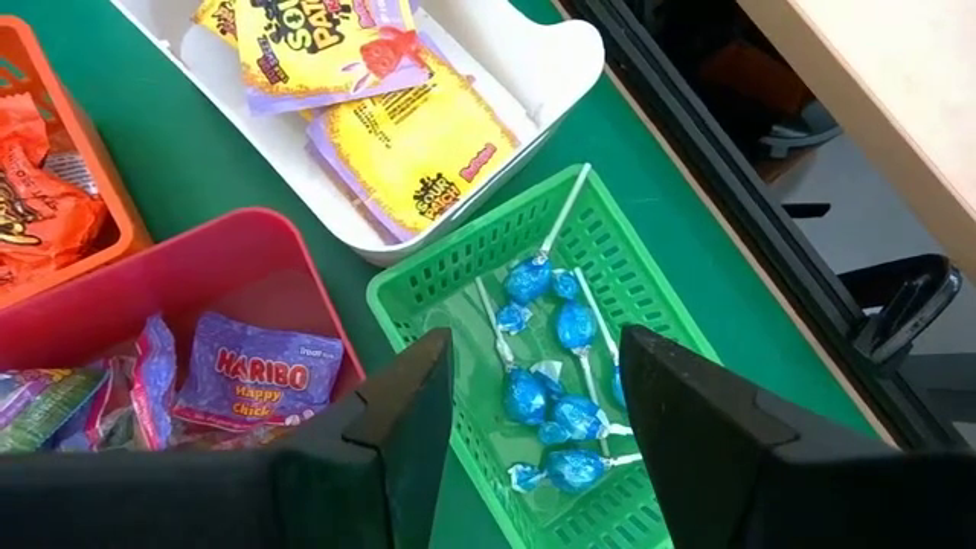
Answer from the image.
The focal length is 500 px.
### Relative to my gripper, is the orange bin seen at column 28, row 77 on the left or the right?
left

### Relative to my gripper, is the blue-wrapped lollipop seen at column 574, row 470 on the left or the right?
right

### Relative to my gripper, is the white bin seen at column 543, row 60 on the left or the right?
right

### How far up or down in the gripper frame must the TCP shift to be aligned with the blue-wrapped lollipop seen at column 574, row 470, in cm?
down: 11.0 cm

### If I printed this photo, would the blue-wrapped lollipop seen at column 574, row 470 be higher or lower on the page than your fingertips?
lower

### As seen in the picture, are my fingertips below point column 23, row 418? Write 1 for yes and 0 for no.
0

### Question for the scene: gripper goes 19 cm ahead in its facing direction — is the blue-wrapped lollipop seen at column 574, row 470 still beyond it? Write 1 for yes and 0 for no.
0

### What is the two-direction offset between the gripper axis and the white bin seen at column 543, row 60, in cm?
right: 1.6 cm and up: 6.7 cm

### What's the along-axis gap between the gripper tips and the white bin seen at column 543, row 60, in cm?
15.4 cm

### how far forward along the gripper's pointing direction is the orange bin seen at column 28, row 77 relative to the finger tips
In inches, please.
5.3 in

